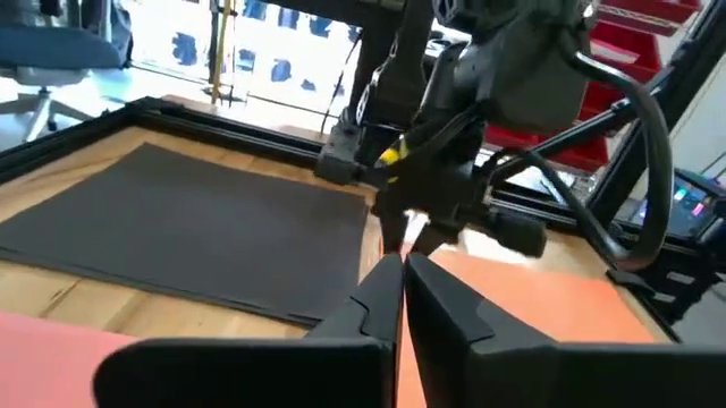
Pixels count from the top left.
The camera's distance to the surface at (636,40) comes out to 220.6 centimetres.
From the viewpoint of this photo, the surface at (180,147) is 51.4 centimetres away.
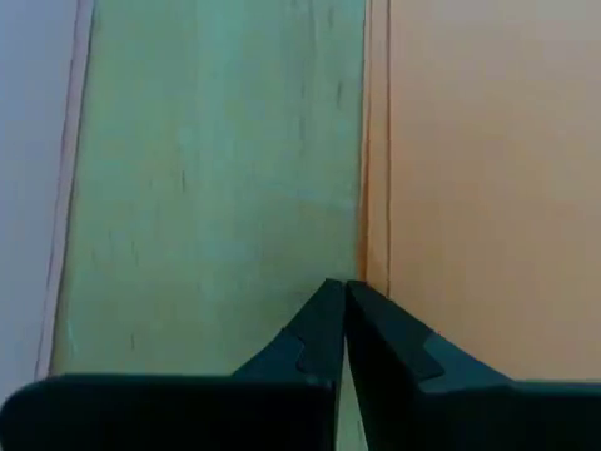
The camera's distance to the surface at (89,44) comes out to 10.8 centimetres.
From the viewpoint of this photo, the surface at (298,64) is 10.9 centimetres away.
